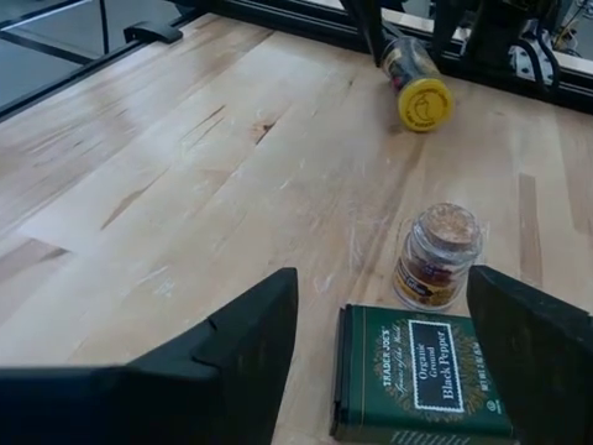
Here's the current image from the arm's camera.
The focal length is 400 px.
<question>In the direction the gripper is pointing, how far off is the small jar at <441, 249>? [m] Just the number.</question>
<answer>0.094</answer>
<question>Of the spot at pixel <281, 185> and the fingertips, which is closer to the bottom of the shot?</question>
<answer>the fingertips</answer>
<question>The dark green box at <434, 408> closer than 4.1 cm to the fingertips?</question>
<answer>no</answer>
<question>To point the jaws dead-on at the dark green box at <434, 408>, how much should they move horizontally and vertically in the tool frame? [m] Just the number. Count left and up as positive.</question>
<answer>-0.027, -0.078</answer>
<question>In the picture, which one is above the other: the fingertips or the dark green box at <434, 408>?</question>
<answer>the fingertips</answer>
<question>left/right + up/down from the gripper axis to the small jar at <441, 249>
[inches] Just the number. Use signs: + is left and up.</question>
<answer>-1.5, -1.2</answer>
